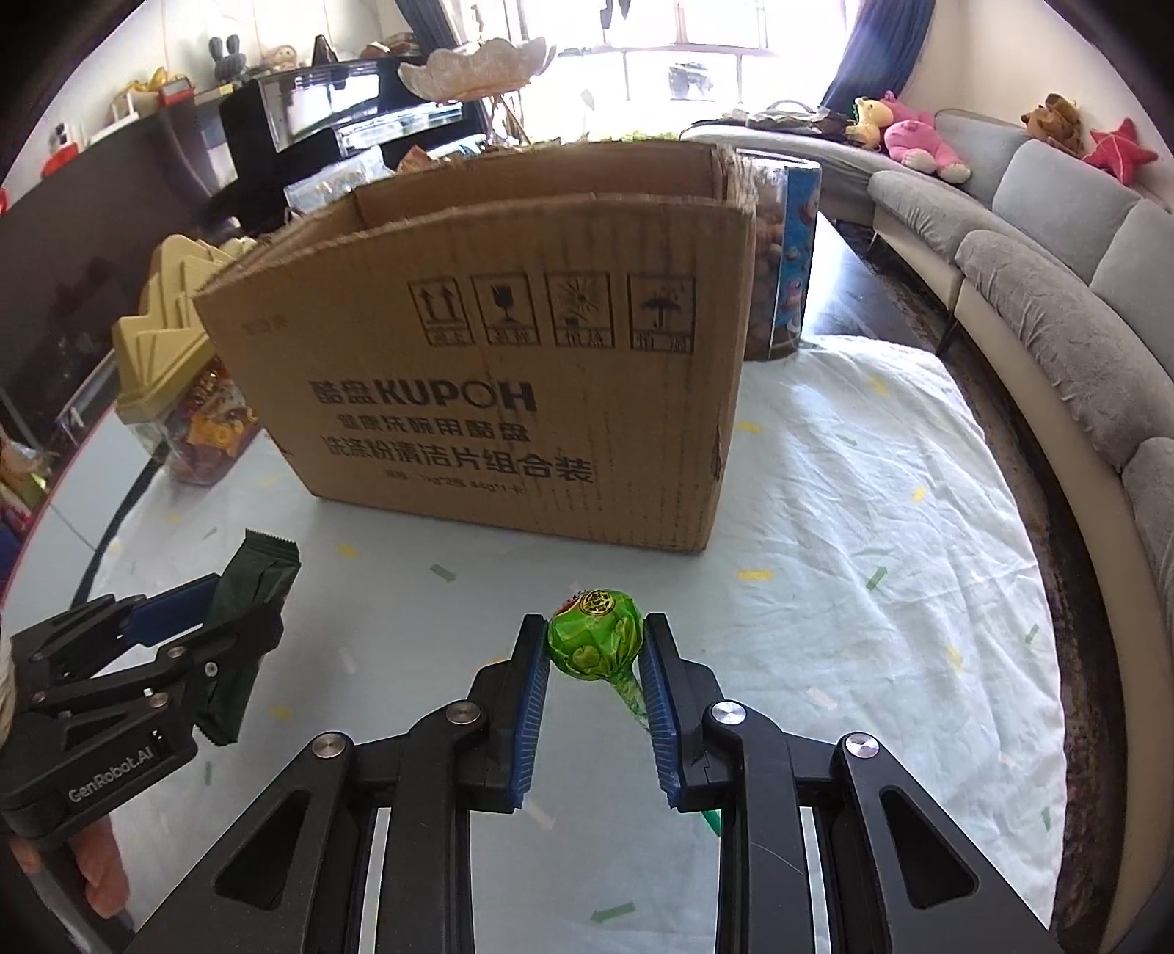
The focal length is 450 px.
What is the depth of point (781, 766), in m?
0.059
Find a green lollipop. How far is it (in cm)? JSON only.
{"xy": [595, 635], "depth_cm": 9.7}
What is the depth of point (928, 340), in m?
0.976
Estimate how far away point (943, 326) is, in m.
1.020
